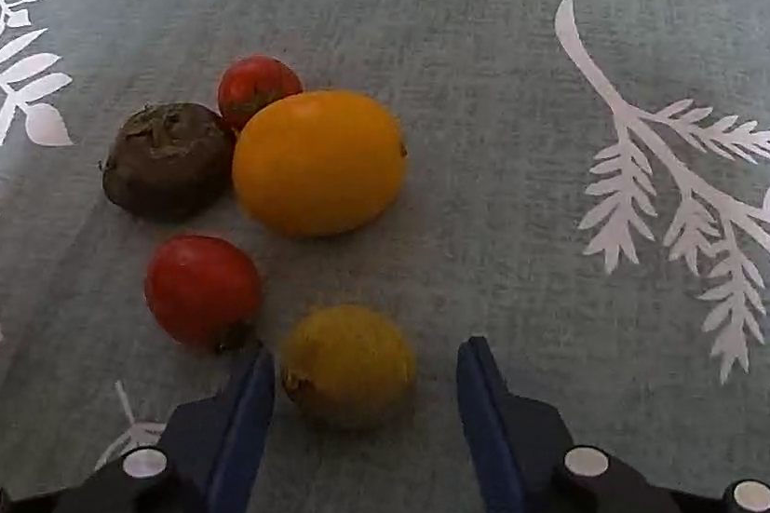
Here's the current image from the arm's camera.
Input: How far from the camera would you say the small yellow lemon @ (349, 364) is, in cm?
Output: approx. 11.0 cm
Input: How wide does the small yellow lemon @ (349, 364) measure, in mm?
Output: approx. 27 mm
